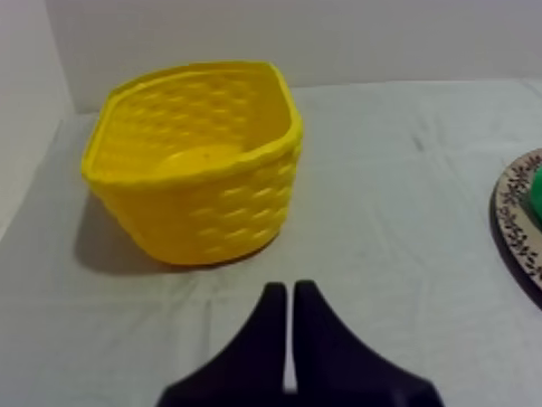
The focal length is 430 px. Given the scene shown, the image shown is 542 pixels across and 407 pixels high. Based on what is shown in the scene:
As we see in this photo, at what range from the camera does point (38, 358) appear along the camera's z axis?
322mm

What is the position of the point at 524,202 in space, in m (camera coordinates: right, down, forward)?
(0.271, -0.001, 0.405)

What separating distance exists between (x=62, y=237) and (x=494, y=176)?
1.659 ft

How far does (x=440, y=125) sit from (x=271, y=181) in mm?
330

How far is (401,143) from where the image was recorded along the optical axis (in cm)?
53.2

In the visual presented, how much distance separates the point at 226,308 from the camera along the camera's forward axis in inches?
14.00

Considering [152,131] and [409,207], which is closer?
[409,207]

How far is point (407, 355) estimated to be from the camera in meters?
0.301

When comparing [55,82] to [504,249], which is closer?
[504,249]

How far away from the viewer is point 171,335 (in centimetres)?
33.6

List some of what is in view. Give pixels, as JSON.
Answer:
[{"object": "basket", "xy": [196, 162]}]

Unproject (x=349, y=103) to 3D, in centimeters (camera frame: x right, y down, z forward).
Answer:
(11.7, -15.1, 63.2)

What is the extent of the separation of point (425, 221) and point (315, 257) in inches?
4.73

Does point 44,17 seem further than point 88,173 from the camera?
Yes

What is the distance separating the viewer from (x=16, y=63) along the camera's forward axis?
1.701 feet

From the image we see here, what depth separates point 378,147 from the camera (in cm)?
52.8

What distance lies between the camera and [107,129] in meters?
0.428

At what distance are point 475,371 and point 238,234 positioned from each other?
8.83 inches
